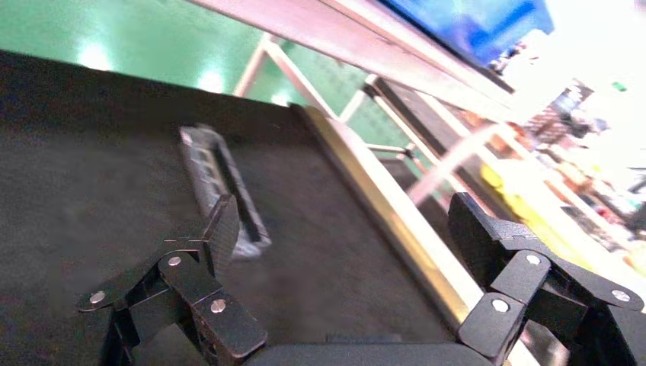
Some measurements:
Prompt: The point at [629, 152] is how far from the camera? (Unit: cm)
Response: roughly 255.8 centimetres

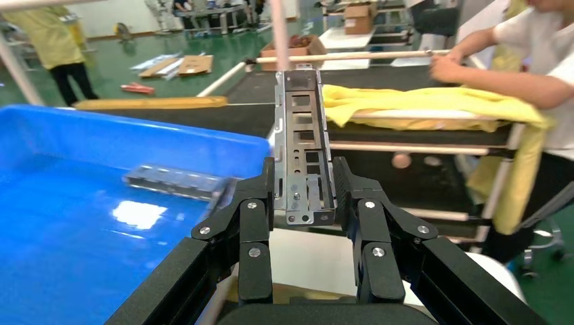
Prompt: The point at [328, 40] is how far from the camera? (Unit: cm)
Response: roughly 298.1 centimetres

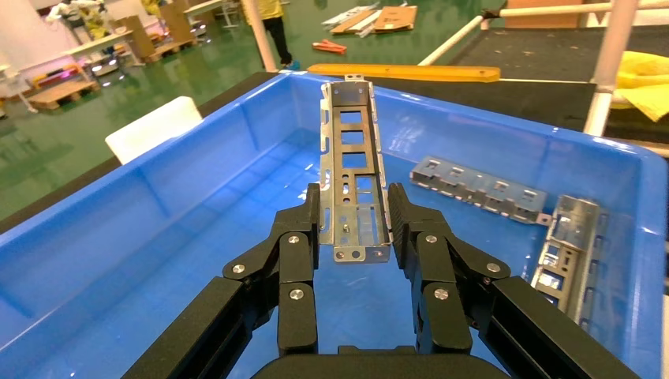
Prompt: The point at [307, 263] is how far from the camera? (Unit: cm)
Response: roughly 10.9 centimetres

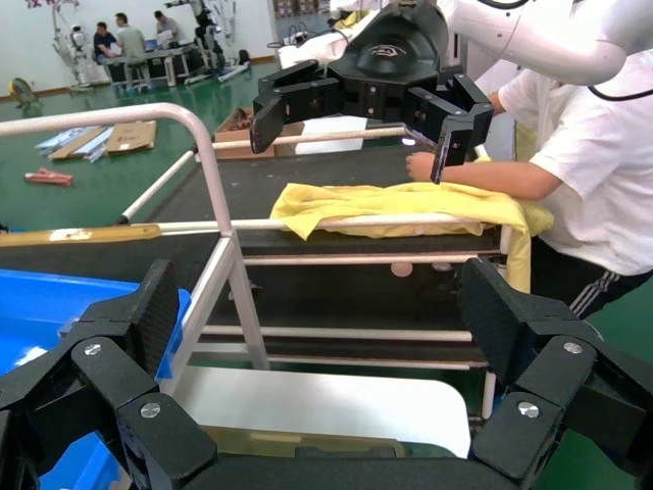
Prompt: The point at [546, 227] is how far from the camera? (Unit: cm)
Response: roughly 117.0 centimetres

